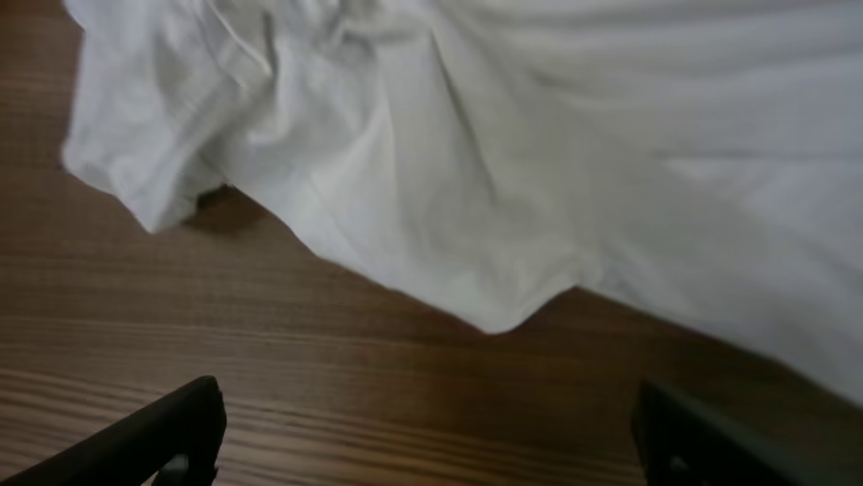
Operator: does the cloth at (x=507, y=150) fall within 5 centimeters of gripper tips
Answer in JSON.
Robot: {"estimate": false}
